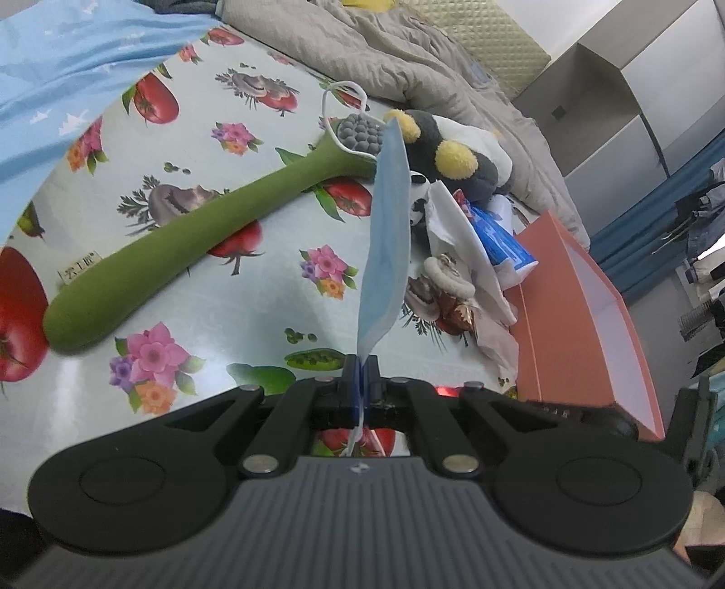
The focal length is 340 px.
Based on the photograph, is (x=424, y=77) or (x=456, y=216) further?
(x=424, y=77)

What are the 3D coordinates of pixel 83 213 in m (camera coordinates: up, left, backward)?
(0.049, 0.191, -0.170)

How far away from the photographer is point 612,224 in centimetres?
207.3

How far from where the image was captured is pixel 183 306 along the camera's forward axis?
0.205 m

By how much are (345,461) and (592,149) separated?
231.0 cm

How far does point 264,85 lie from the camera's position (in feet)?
1.335

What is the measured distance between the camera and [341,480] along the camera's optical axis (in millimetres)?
55

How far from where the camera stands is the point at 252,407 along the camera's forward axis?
0.086m

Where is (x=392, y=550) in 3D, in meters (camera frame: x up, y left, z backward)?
(-0.039, -0.005, -0.038)

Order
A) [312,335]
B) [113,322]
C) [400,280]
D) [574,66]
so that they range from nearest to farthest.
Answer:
[400,280], [113,322], [312,335], [574,66]

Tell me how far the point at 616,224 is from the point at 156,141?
2824 mm

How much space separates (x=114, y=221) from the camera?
197mm

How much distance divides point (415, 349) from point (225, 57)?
0.472 m

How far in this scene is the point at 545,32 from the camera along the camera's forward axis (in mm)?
1441

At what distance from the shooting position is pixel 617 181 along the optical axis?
175.9 centimetres

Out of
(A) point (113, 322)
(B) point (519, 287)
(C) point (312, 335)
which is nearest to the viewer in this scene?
(A) point (113, 322)

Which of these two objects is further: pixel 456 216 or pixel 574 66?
pixel 574 66

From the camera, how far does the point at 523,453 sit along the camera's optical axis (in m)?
0.058

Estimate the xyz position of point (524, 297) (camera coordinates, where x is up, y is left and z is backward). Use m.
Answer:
(-0.019, -0.231, -0.443)

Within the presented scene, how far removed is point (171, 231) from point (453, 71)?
3.107ft

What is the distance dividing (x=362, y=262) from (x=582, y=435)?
0.285m

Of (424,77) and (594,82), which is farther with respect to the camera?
(594,82)

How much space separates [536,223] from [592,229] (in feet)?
7.425
